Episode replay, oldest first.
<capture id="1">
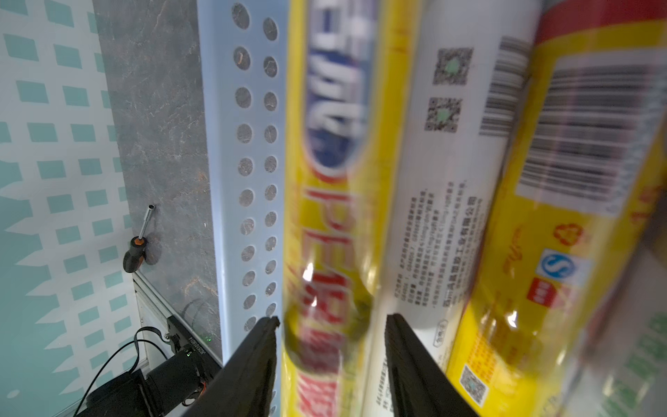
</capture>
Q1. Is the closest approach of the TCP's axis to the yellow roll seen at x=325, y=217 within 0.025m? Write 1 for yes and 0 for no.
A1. 0

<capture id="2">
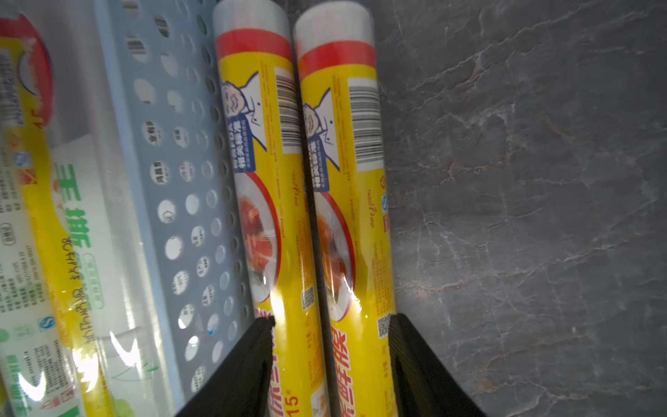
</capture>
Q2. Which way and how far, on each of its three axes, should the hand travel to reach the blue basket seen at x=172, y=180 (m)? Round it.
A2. left: 0.07 / up: 0.05 / forward: 0.03

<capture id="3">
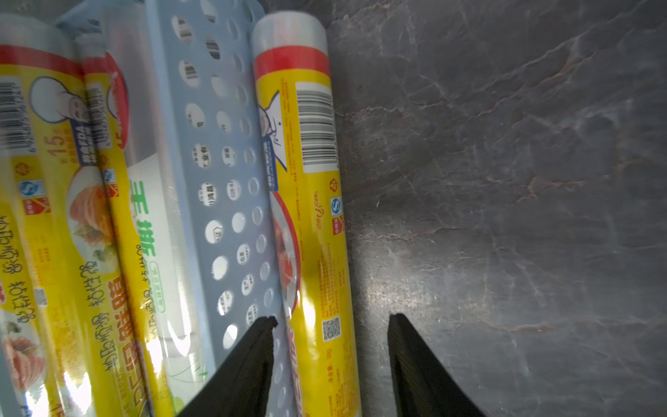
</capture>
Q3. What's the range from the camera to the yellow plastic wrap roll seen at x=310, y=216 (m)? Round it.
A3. 0.12

